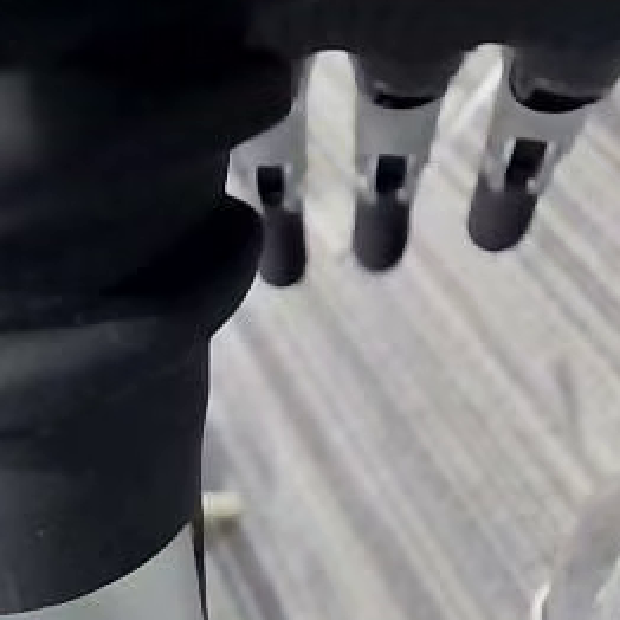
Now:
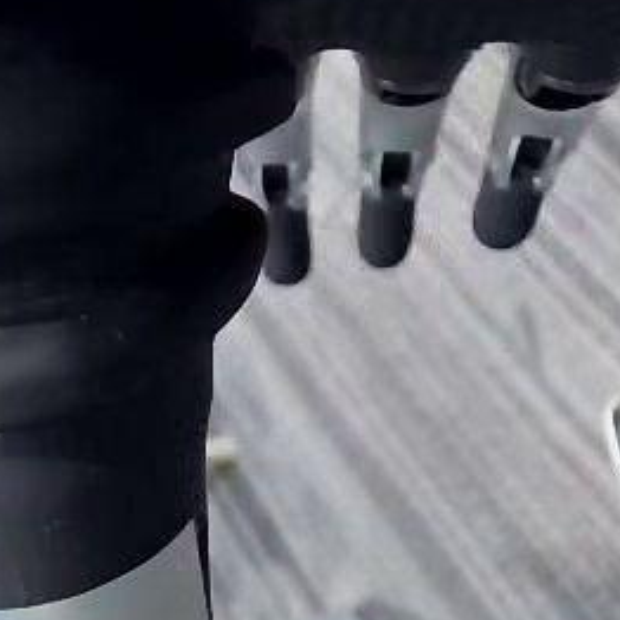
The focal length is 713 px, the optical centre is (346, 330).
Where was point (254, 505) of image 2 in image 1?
[255, 569]
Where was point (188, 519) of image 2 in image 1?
on the gripper
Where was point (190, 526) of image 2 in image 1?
on the gripper
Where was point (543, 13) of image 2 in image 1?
on the gripper
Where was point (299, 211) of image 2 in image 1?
on the gripper
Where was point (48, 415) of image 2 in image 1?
on the gripper
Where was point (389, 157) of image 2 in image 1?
on the gripper
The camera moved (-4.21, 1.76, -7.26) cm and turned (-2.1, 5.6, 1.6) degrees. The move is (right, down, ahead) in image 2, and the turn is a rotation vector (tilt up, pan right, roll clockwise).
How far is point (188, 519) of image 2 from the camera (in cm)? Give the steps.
Match in image 1: it moves with the camera, so can't triangulate
Depth by eye ≈ 7.5 cm
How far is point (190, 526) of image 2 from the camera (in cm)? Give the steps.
Match in image 1: it moves with the camera, so can't triangulate
Depth by eye ≈ 7.5 cm
